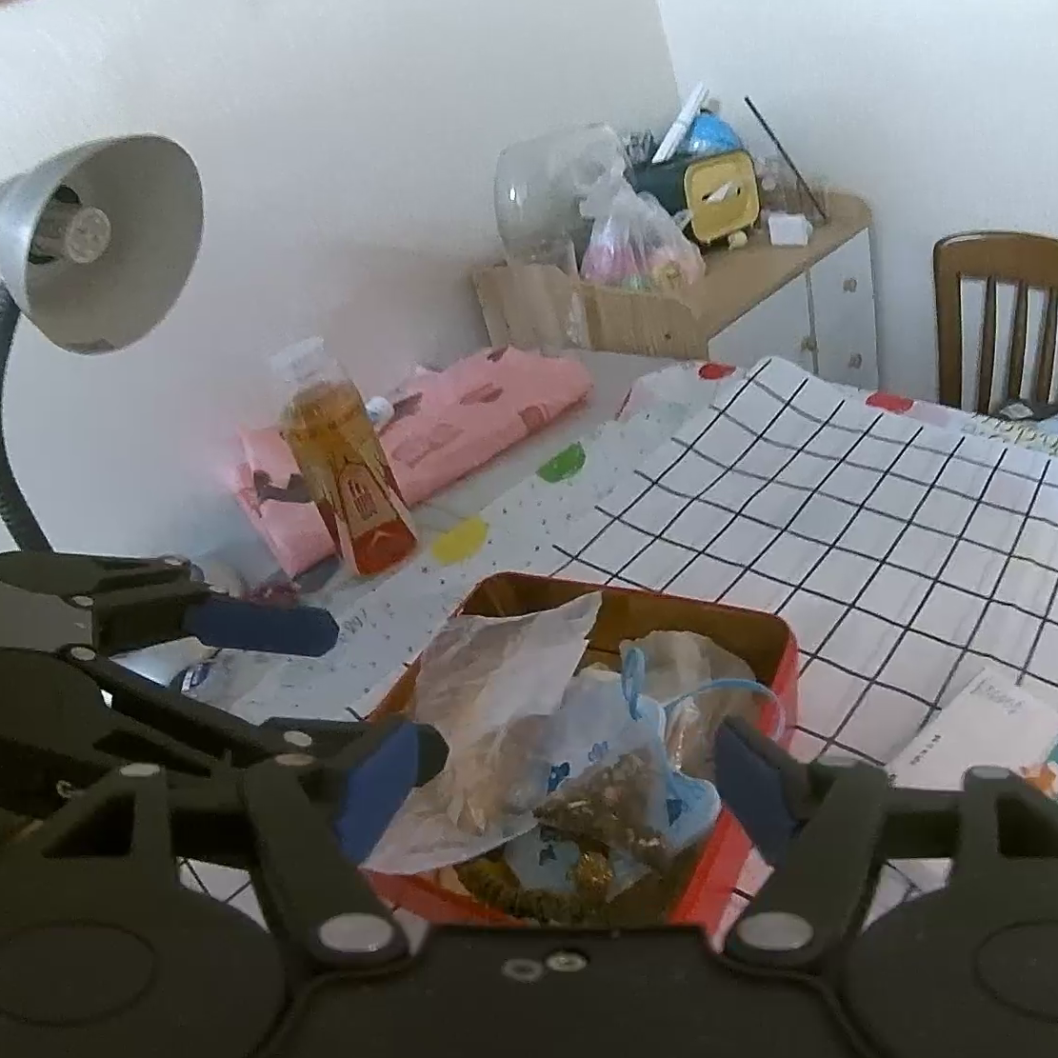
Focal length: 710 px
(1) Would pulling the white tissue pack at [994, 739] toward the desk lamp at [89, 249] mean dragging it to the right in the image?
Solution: No.
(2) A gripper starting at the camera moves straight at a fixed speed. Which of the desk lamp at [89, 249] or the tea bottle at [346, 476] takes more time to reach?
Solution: The tea bottle.
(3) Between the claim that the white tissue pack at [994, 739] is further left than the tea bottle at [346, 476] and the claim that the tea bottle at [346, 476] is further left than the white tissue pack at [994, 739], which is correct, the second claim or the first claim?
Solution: The second claim.
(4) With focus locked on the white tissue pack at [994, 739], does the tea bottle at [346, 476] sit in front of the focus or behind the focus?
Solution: Behind the focus.
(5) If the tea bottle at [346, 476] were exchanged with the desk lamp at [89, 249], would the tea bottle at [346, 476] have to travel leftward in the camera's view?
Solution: Yes.
